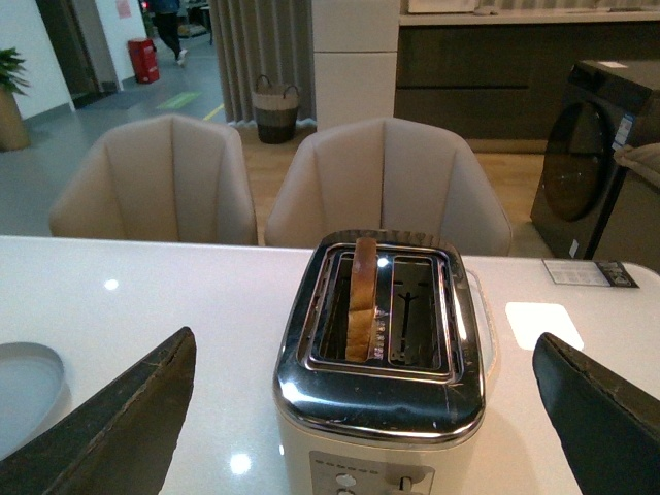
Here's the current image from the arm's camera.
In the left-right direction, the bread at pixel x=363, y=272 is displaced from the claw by 0.7 inches to the right.
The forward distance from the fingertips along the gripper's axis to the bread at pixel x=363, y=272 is 8.0 inches.
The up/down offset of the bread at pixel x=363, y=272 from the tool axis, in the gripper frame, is 4.3 inches down.
